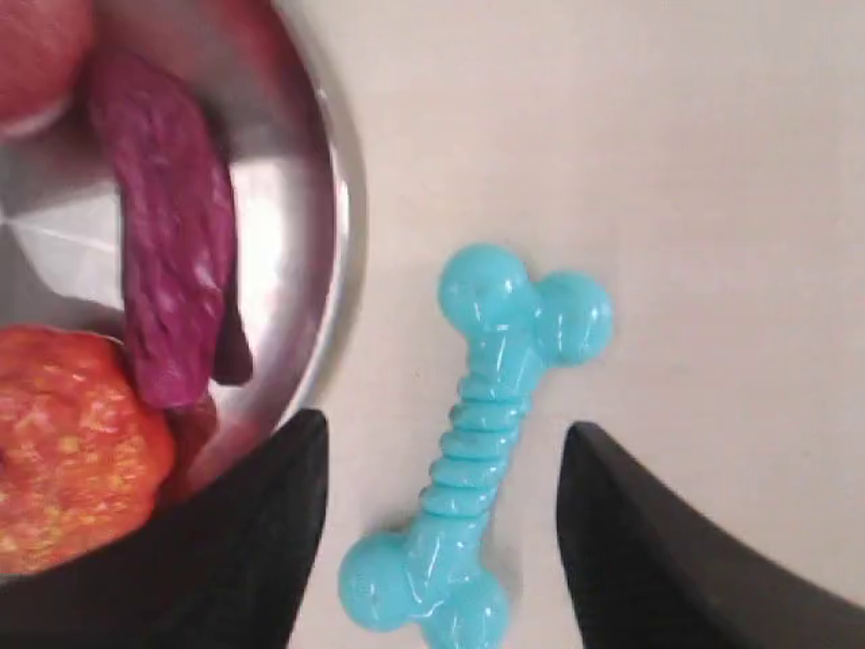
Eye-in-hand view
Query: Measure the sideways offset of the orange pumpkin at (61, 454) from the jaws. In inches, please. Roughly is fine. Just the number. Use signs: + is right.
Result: -4
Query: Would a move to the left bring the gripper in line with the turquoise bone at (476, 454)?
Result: No
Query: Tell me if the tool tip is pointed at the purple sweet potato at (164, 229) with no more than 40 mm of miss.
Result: No
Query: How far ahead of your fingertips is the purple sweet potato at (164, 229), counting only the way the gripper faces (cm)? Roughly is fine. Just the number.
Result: 11
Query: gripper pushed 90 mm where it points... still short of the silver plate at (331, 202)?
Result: Yes
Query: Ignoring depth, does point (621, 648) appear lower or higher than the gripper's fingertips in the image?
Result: Lower
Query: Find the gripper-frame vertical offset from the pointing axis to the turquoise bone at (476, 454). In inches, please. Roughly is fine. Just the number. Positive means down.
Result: 2
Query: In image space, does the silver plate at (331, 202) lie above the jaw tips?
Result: Yes
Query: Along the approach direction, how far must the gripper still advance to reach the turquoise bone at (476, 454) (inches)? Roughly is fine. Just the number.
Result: 4
